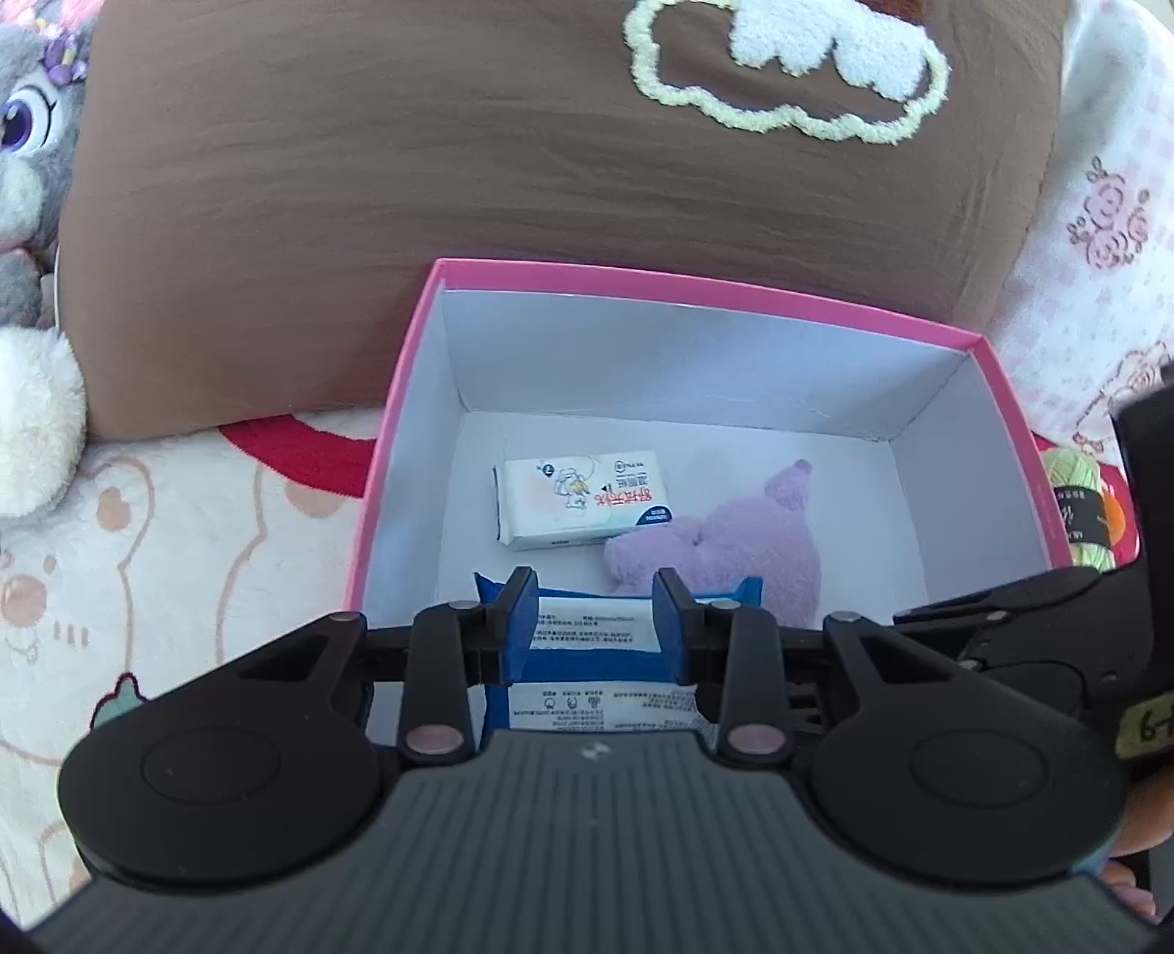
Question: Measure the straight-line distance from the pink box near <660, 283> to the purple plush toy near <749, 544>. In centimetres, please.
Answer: 12.1 centimeters.

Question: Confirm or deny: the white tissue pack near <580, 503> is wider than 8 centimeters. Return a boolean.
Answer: False

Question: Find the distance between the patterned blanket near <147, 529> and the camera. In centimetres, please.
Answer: 23.3 centimeters.

